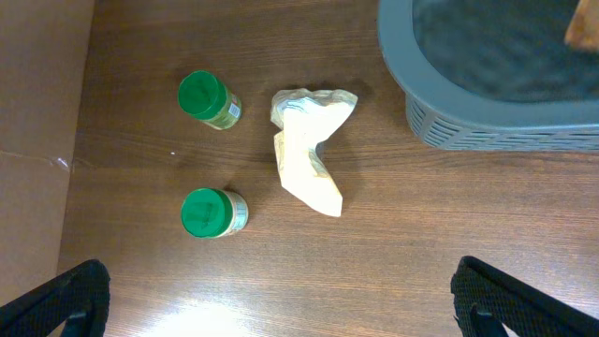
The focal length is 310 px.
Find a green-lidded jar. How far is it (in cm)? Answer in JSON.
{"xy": [209, 101], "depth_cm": 42.5}
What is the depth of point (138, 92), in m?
0.56
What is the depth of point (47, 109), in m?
0.52
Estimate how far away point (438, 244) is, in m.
0.41
